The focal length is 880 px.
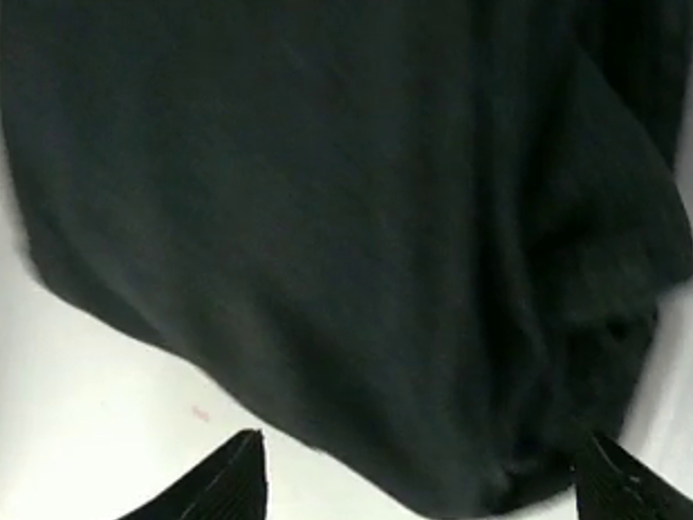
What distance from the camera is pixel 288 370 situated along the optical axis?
0.23 m

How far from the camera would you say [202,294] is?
0.796 feet

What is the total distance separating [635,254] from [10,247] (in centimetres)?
24.8

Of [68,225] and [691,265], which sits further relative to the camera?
[68,225]

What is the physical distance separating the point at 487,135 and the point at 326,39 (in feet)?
0.15

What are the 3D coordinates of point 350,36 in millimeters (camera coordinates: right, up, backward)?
(1, 52, -207)

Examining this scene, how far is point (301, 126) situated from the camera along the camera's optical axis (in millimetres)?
217

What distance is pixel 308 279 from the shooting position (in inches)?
8.69

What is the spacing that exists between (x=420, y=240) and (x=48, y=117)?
0.13m

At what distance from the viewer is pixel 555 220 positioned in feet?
0.69

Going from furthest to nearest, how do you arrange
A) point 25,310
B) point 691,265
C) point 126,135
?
point 25,310
point 126,135
point 691,265

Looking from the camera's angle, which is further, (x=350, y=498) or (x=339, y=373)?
(x=350, y=498)

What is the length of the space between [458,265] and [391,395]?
0.04 meters

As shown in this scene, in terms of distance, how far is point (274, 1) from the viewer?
21.8 centimetres

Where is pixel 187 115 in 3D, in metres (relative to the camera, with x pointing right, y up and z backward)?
(-0.042, 0.038, -0.237)

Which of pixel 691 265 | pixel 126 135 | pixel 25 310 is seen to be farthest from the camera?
pixel 25 310

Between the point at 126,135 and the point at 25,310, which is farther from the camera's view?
the point at 25,310

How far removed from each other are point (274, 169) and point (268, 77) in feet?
0.07

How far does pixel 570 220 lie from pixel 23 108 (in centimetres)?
17.0

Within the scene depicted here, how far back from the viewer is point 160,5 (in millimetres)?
241

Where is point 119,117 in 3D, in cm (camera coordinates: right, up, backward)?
(-6.3, 3.9, -25.2)

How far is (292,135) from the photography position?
8.60 inches

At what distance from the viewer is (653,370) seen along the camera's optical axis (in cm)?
22.3
